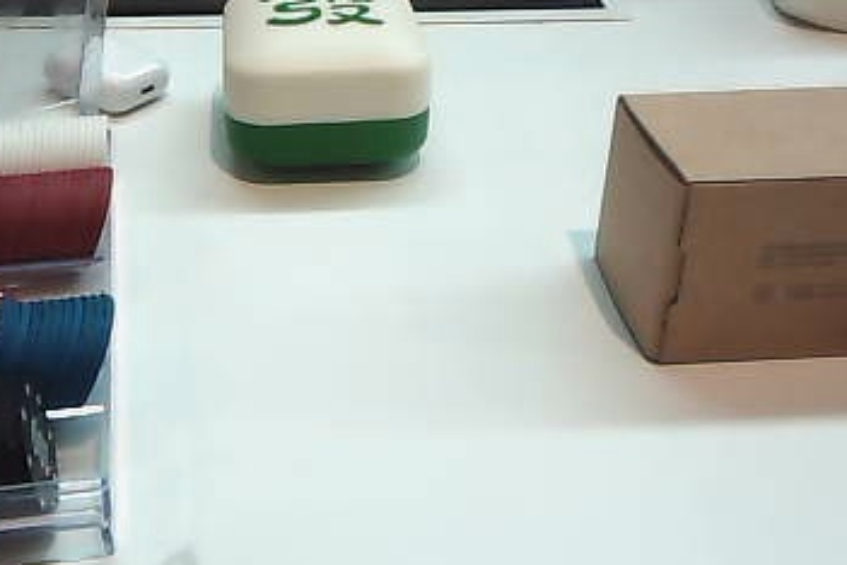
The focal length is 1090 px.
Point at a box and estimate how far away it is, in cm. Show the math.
Position in the image: (799, 223)
Edge pixels: (817, 90), (827, 353)
Apparent span = √((827 - 817)² + (353 - 90)²) = 263 px
Physical span ≈ 8.8 cm
Distance from the camera = focal length · physical span / apparent span = 1090 · 8.8 / 263 = 36.5 cm
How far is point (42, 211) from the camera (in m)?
0.377
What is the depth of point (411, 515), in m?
0.302
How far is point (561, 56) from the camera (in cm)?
56.9
